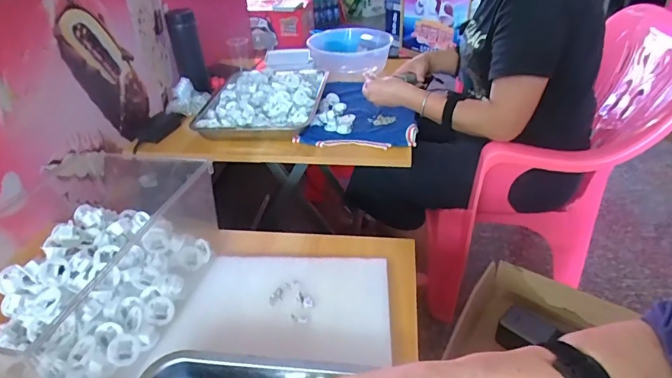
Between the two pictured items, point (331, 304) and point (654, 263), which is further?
point (654, 263)

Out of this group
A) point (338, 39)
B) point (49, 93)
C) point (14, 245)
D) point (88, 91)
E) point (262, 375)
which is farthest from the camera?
point (338, 39)

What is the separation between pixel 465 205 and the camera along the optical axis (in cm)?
103.3

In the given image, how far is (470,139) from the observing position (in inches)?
38.85

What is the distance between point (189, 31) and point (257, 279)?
751mm

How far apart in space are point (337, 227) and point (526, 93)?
2.321 feet

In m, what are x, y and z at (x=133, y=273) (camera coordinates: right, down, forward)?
(-0.271, 0.114, 0.588)

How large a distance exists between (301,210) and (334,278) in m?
0.576

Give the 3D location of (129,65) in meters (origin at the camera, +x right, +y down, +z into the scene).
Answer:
(-0.455, -0.272, 0.965)

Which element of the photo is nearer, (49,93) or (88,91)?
(49,93)

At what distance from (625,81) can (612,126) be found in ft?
0.374

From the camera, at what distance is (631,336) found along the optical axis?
1.172ft

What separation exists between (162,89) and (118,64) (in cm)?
18.7

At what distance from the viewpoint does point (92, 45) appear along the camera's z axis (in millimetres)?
846

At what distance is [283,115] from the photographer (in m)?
0.971

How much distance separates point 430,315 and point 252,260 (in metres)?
0.745

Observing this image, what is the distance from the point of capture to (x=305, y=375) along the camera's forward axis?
0.471 meters

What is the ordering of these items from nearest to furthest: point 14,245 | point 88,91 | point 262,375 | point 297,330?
point 262,375 → point 297,330 → point 14,245 → point 88,91

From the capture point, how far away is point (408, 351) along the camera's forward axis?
49.4cm

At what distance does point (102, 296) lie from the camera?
54.8cm

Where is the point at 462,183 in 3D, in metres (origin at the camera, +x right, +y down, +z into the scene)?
(0.278, -0.013, 0.967)

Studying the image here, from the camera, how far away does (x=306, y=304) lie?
574 mm
